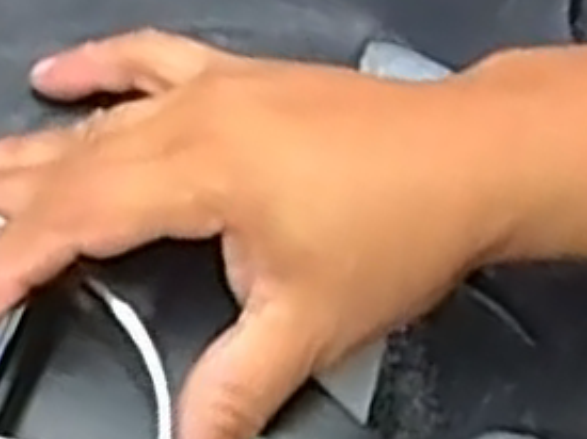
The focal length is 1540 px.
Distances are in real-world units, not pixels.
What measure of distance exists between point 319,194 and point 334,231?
0.033 ft

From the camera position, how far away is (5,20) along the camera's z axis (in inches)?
18.57

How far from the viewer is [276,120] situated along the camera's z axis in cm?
39.4

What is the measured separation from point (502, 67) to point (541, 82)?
14mm

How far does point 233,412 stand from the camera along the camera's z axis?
0.399 m

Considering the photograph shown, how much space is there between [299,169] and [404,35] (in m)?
0.109

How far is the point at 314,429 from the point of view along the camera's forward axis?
0.418m

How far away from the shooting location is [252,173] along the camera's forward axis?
1.269 feet

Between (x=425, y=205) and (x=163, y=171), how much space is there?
0.067 meters

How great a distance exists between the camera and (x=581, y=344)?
0.477 meters

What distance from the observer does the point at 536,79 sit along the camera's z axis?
1.358 feet

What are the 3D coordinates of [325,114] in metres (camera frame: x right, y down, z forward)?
(0.008, -0.027, 0.401)

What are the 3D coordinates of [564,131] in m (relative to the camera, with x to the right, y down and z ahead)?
(0.067, -0.022, 0.402)

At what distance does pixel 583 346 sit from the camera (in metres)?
0.476

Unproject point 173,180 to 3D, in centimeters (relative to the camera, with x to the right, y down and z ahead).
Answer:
(-3.0, -1.0, 38.4)

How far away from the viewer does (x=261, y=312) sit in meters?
0.400
